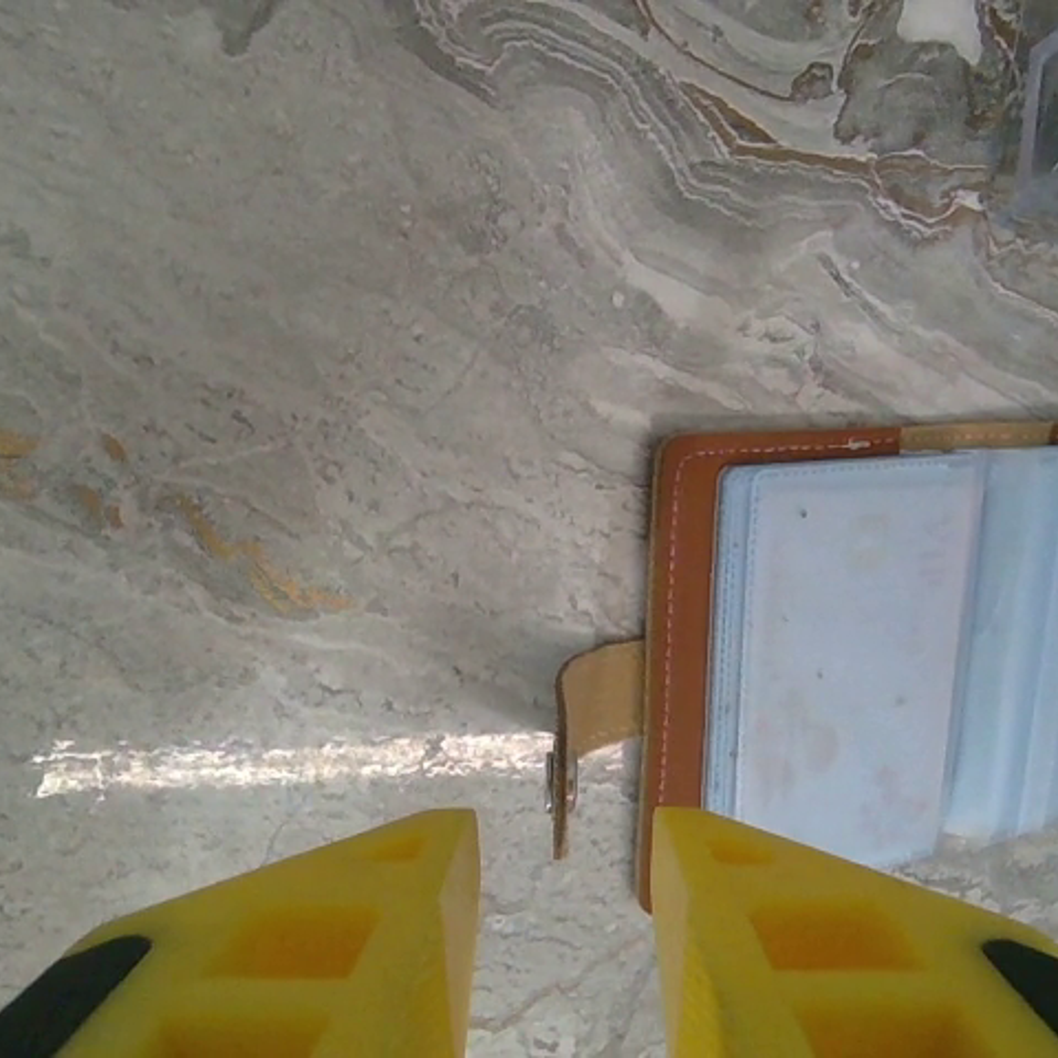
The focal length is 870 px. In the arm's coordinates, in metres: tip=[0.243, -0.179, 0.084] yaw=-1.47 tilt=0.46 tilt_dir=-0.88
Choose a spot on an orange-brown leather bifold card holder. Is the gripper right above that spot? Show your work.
Orange-brown leather bifold card holder: pixel (922, 633)
Where the gripper would land: (415, 650)
Offset right in the image ≈ 0.110 m
Offset up in the image ≈ -0.007 m
Image right, in the arm's axes = (cos(yaw), sin(yaw)) = (cos(-1.47), sin(-1.47)) = (0.101, -0.995)
Image up, in the arm's axes = (-sin(yaw), cos(yaw)) = (0.995, 0.101)
Move = offset right × image right + offset up × image up = 0.110 × (0.101, -0.995) + (-0.007) × (0.995, 0.101) = (0.004, -0.110) m
New position = tip + move = (0.243, -0.179) + (0.004, -0.110) = (0.247, -0.289) m
Distance to move = √(0.004² + (-0.110)²) = 0.110 m
Lined up (within 0.02 m)? 0.110 ≥ 0.02, so no
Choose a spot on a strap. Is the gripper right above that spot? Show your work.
Strap: pixel (602, 682)
Where the gripper would land: (415, 650)
Offset right in the image ≈ 0.037 m
Offset up in the image ≈ -0.012 m
Image right, in the arm's axes = (cos(yaw), sin(yaw)) = (cos(-1.47), sin(-1.47)) = (0.101, -0.995)
Image up, in the arm's axes = (-sin(yaw), cos(yaw)) = (0.995, 0.101)
Move = offset right × image right + offset up × image up = 0.037 × (0.101, -0.995) + (-0.012) × (0.995, 0.101) = (-0.008, -0.038) m
New position = tip + move = (0.243, -0.179) + (-0.008, -0.038) = (0.235, -0.217) m
Distance to move = √((-0.008)² + (-0.038)²) = 0.039 m
Lined up (within 0.02 m)? 0.039 ≥ 0.02, so no
